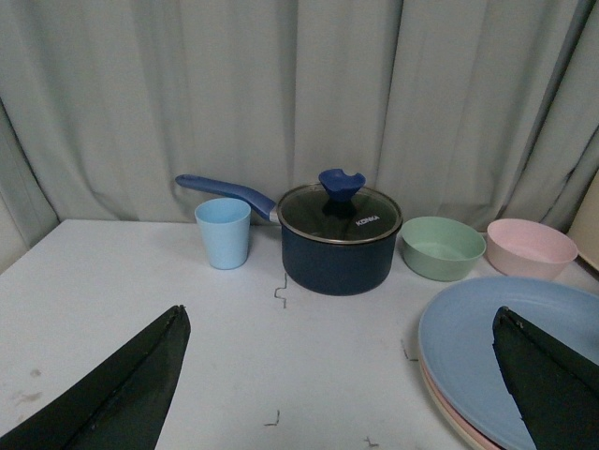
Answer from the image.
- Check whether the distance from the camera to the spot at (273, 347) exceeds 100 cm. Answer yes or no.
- No
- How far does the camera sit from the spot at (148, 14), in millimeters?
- The depth is 453 mm.
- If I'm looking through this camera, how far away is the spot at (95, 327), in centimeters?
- Maybe 44.3 cm.
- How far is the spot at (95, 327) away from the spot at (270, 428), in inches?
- Just about 9.9 in.
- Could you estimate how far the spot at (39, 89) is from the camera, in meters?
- Around 0.498 m.
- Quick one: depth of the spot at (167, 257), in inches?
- That's 22.4 in.
